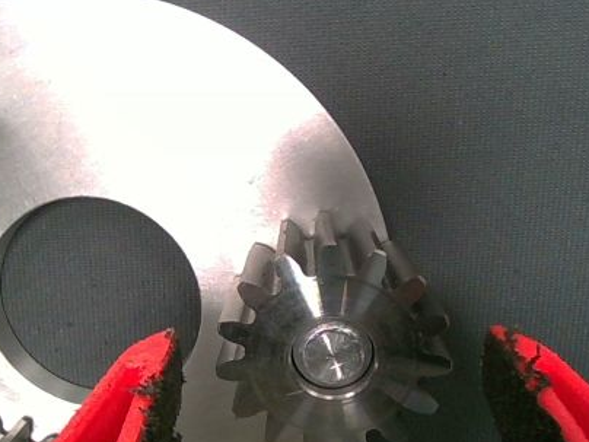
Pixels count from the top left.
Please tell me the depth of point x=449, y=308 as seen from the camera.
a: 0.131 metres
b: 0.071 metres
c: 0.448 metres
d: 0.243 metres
a
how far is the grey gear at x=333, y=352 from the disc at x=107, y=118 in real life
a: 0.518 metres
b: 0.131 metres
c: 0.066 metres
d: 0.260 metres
c
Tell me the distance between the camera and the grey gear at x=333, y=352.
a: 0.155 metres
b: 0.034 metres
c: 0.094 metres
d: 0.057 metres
c
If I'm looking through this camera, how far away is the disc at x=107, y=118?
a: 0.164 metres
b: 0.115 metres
b
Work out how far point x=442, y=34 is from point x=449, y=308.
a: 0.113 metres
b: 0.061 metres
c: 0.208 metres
b
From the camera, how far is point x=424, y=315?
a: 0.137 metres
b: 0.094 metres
b
